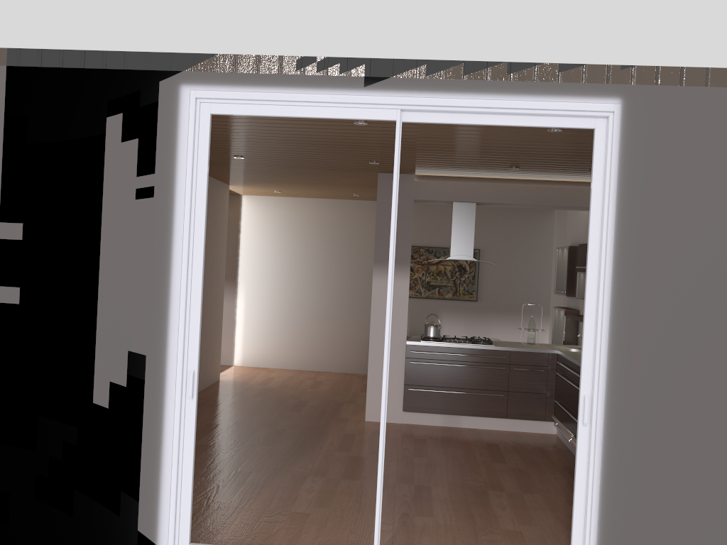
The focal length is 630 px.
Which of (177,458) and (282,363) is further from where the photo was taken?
(282,363)

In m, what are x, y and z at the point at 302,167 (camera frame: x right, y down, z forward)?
(-0.64, -1.12, 6.69)

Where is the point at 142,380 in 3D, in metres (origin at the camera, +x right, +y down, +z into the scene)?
(-1.22, 0.59, 3.48)

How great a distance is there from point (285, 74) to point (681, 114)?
6.84 feet

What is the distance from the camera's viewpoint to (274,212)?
9888mm

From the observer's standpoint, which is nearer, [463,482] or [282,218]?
[463,482]

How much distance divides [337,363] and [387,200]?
379 cm

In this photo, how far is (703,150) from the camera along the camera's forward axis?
10.6 feet

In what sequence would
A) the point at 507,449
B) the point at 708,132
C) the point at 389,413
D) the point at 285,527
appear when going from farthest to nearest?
the point at 389,413, the point at 507,449, the point at 285,527, the point at 708,132

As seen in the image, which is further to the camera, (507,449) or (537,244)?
(537,244)

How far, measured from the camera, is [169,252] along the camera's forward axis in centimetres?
346

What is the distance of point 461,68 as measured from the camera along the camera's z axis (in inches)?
131

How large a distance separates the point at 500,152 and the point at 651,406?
2690mm

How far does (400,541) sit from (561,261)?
15.7ft

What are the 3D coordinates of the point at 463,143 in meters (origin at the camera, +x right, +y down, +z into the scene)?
(0.80, -1.03, 5.02)

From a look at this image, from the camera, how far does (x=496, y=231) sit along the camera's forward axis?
31.6ft

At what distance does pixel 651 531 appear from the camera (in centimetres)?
328

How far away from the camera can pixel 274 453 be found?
18.1ft

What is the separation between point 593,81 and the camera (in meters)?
3.28

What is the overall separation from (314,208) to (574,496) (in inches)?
279

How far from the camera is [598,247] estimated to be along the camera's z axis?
3.34 meters

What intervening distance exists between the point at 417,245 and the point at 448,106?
639cm

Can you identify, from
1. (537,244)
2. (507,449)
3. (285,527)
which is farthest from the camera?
(537,244)
